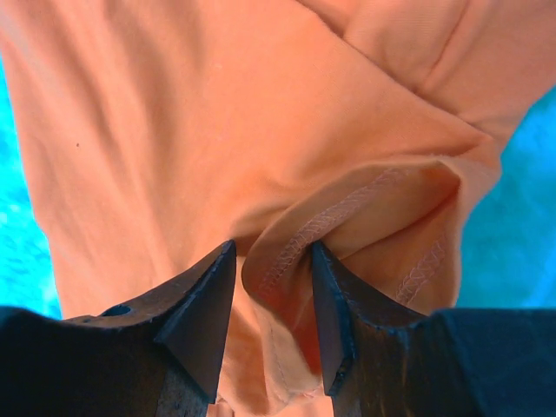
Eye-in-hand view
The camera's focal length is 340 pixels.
Should the hand be moved left or right to match up with the orange cloth near [186, 125]?
left
Along the direction of approach, how far does the orange cloth near [186, 125] lie ahead of the tips? Measure in centimeters. Just the number.
4.2
